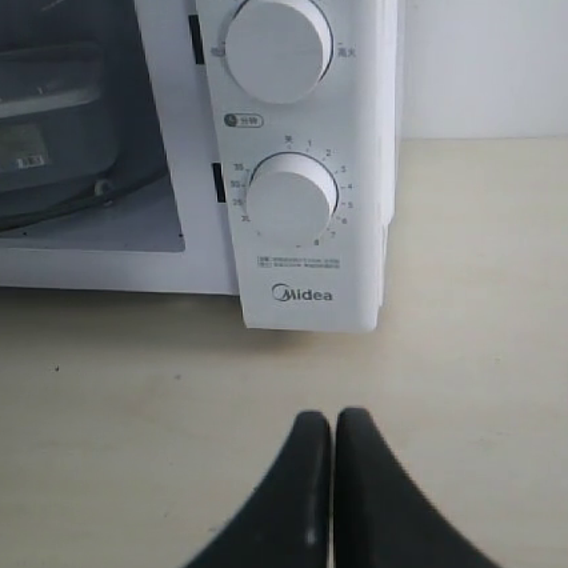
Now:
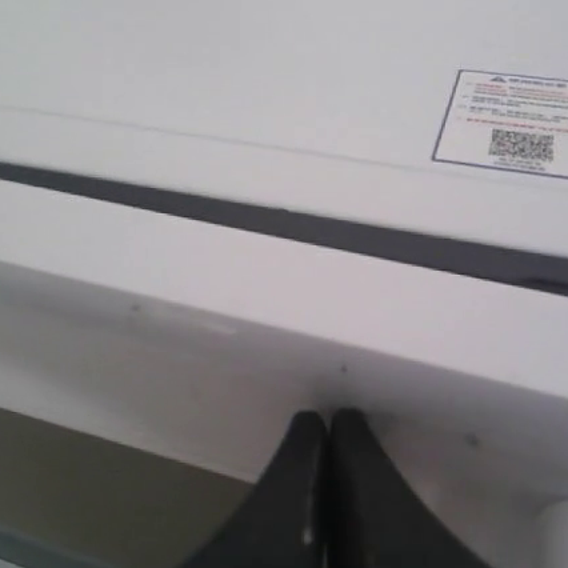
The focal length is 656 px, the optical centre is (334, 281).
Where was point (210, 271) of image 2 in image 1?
out of view
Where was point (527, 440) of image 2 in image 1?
out of view
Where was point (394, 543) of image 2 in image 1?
on the gripper
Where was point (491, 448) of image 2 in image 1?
out of view
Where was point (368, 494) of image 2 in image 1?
on the gripper
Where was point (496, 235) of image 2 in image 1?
out of view
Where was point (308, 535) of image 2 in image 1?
on the gripper
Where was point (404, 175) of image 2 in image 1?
out of view
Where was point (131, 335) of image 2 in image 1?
out of view
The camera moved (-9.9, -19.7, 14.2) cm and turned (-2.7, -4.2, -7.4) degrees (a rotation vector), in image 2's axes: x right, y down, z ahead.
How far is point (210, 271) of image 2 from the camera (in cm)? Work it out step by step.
Match in image 1: out of view, so can't triangulate
Depth by eye ≈ 12.1 cm
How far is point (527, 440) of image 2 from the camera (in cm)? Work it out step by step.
Match in image 1: out of view, so can't triangulate
Depth by eye ≈ 10.9 cm
